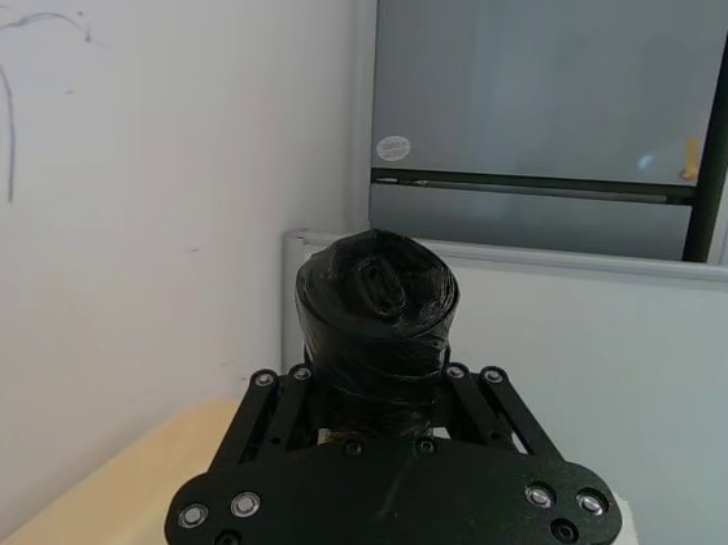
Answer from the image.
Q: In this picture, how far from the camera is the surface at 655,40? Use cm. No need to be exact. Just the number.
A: 119
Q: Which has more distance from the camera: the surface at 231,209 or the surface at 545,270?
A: surface at 545,270
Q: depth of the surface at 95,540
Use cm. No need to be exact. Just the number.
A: 42
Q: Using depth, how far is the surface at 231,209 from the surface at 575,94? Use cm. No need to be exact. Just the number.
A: 98
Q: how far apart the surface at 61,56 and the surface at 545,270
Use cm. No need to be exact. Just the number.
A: 59
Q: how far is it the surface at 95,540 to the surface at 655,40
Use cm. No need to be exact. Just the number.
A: 141
